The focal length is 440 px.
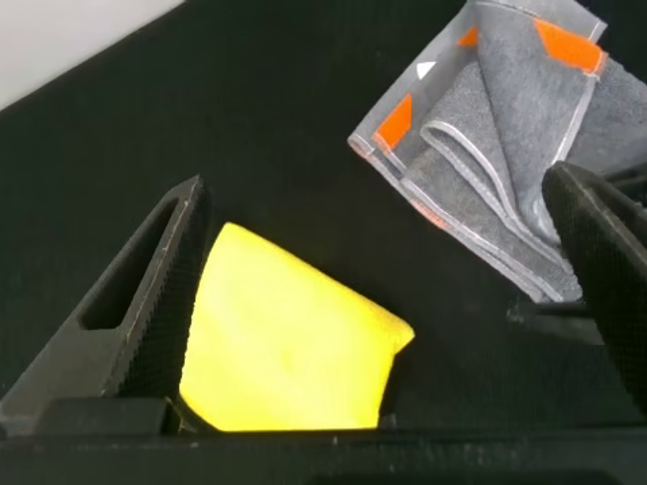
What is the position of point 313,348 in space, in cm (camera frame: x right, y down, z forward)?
(-0.6, 6.4, 26.3)

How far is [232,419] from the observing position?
0.830 ft

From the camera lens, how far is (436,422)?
287mm

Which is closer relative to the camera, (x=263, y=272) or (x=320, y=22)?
(x=263, y=272)

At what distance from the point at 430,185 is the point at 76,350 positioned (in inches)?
11.08

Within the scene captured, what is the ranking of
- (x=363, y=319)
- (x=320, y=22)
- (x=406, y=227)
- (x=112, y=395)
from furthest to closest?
(x=320, y=22) → (x=406, y=227) → (x=363, y=319) → (x=112, y=395)

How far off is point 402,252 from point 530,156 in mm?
107

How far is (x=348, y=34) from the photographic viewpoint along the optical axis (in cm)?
37.3

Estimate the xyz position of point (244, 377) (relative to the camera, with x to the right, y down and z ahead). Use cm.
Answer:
(-4.7, 8.1, 26.1)

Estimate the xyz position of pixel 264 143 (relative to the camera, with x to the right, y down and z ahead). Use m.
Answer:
(-0.046, -0.078, 0.343)

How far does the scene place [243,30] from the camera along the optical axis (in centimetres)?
37.7

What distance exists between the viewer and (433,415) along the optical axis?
11.34 inches

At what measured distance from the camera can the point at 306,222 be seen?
32.3 cm

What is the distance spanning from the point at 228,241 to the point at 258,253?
2.2 cm

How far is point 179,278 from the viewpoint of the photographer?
0.099m

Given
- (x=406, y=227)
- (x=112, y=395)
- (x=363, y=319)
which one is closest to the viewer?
(x=112, y=395)

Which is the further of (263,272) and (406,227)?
(406,227)

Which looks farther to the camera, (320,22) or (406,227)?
(320,22)

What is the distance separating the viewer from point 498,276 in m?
0.311

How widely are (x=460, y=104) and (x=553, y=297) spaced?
147mm

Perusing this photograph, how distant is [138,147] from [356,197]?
178mm

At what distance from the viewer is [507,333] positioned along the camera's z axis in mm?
300

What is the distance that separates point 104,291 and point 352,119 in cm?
29.0
